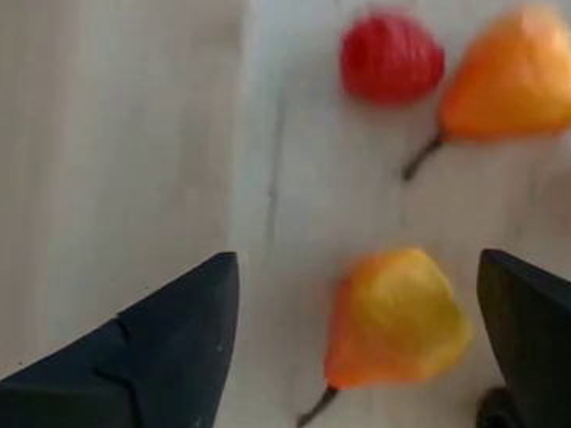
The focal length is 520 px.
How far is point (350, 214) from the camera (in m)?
0.132
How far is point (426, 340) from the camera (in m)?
0.103
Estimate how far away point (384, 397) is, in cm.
12.7
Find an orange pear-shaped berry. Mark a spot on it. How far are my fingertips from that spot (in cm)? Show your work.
Where the fingertips would meet: at (372, 278), depth ≈ 10.9 cm
Orange pear-shaped berry: at (396, 316), depth ≈ 10.4 cm
Forward = object depth - fingertip depth = 10.4 - 10.9 = -0.5 cm
Right of the fingertips ≈ 0.4 cm
Down from the fingertips ≈ 0.7 cm
Straight-line distance = √(forward² + right² + down²) = √((-0.5)² + 0.4² + 0.7²) = 0.9 cm
